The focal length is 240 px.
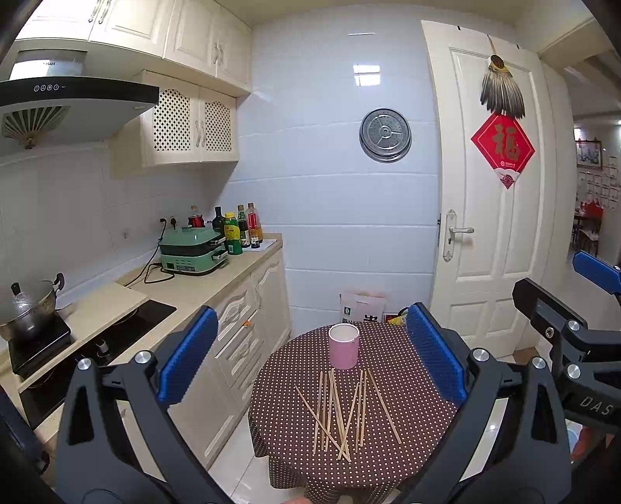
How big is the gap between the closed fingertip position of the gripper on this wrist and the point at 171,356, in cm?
8.0

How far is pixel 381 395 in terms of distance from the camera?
47.3 cm

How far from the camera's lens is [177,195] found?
1.285 m

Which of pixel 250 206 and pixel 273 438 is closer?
pixel 273 438

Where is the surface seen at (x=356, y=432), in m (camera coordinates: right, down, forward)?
(0.094, 0.407, 0.376)

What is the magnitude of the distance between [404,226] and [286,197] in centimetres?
70.6

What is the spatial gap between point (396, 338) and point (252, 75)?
160.0 centimetres

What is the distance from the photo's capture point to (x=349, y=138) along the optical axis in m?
1.211

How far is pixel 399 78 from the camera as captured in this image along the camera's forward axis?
3.357ft

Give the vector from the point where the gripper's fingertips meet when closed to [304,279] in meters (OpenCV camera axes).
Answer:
(-0.046, 0.224, 1.405)

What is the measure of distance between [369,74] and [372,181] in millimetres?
622

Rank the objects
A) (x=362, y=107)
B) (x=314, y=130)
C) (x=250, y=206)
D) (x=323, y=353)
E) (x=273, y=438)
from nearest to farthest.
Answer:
(x=273, y=438) < (x=323, y=353) < (x=362, y=107) < (x=314, y=130) < (x=250, y=206)

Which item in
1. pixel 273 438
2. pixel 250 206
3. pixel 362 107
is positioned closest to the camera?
pixel 273 438

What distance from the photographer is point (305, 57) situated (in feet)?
3.665

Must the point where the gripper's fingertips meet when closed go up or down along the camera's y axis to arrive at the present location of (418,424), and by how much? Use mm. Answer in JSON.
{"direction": "down", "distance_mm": 369}

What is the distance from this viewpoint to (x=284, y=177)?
1.375 m

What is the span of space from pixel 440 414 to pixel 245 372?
96.8 cm

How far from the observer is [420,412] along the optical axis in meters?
0.397

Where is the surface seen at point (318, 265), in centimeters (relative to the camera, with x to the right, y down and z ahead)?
(4.3, 15.8, 147.8)

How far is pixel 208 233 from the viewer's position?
1055mm

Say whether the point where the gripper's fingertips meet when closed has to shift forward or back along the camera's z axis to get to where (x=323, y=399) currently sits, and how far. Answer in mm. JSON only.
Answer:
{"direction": "forward", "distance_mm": 348}

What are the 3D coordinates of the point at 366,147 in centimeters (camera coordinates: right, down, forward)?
(29.1, -49.4, 120.0)

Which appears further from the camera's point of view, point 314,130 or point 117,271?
point 314,130

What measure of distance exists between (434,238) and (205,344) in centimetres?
136.5

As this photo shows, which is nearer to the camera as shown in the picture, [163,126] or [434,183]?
[163,126]

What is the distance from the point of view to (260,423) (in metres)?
0.410

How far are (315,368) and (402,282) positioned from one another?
37.20 inches
